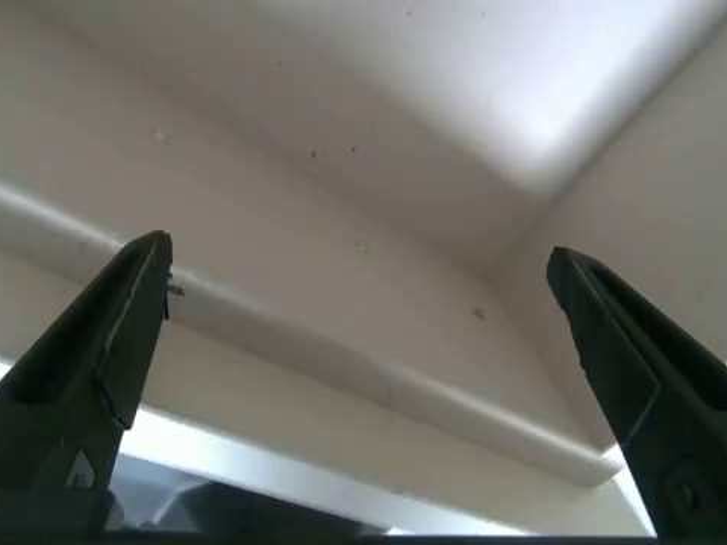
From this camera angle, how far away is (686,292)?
20.8cm

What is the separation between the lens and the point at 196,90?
0.231 m

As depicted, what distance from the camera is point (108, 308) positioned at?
89mm

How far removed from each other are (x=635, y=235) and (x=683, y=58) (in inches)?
3.86

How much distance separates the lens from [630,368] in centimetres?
9.4

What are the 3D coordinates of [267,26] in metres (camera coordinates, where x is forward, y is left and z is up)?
(0.227, 0.045, 0.115)

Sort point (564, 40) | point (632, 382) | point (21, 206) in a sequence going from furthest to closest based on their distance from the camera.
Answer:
point (564, 40)
point (21, 206)
point (632, 382)

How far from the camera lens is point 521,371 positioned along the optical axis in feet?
0.767

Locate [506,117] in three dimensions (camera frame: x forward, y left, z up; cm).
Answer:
(27.5, -7.7, 8.4)

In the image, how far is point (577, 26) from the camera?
0.254 m

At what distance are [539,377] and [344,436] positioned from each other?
11.9 centimetres

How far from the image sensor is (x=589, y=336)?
0.108 meters

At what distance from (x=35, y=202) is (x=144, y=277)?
0.060m

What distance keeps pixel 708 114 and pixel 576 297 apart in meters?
0.178

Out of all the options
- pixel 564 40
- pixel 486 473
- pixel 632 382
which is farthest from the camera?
pixel 564 40

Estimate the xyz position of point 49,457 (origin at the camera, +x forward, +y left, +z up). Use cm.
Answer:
(6.4, 4.2, -2.5)

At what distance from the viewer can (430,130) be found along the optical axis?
0.889 feet

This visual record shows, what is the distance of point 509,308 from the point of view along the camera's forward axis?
0.284 meters

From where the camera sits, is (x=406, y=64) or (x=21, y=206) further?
(x=406, y=64)

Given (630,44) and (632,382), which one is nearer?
(632,382)

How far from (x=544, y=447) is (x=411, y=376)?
0.070m

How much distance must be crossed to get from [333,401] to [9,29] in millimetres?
193

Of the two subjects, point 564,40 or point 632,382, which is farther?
point 564,40
